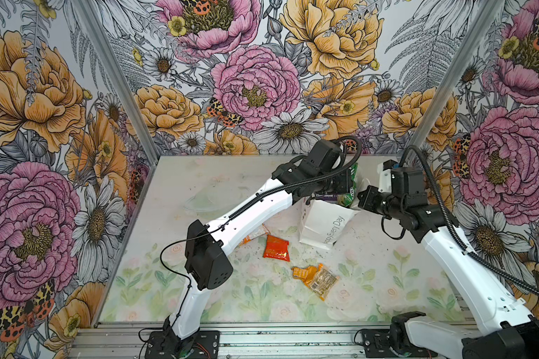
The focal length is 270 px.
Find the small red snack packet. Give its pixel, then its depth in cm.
(274, 247), 92.3 cm
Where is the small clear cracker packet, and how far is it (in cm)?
(324, 281), 85.7 cm
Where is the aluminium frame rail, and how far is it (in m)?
(238, 342), 0.766 m
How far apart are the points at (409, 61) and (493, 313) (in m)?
0.838
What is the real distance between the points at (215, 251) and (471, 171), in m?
0.900
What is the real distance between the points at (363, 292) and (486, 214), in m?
0.462
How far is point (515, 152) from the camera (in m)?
0.742
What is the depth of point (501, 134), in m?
0.783
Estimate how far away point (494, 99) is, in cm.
80.7
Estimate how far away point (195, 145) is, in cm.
121.9
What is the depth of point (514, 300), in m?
0.423
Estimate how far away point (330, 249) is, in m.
0.944
